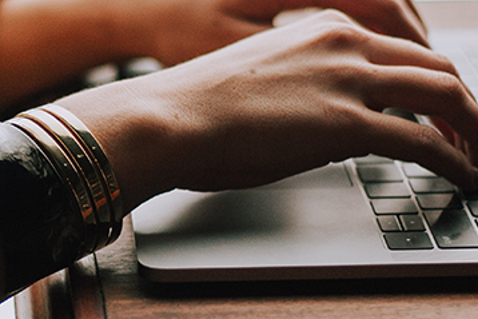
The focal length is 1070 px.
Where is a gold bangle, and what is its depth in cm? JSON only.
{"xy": [95, 159], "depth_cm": 38.7}
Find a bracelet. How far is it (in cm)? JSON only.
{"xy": [42, 190], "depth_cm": 37.7}
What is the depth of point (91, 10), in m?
0.562
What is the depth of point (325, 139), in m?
0.420
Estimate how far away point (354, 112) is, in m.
0.424
